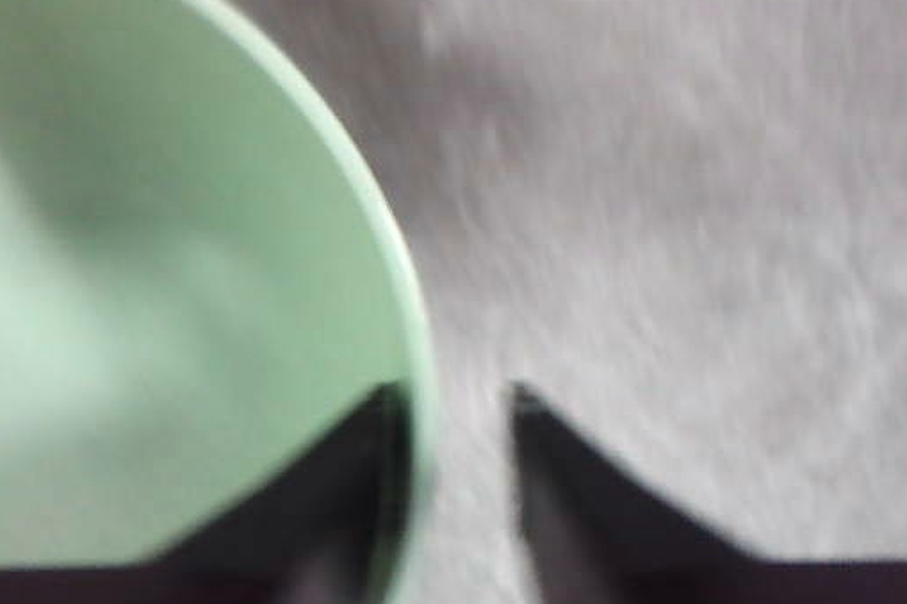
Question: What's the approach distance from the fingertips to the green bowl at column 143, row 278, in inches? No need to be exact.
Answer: approximately 2 inches

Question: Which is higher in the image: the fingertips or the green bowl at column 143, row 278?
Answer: the green bowl at column 143, row 278

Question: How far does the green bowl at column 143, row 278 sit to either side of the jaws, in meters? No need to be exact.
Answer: 0.07 meters left

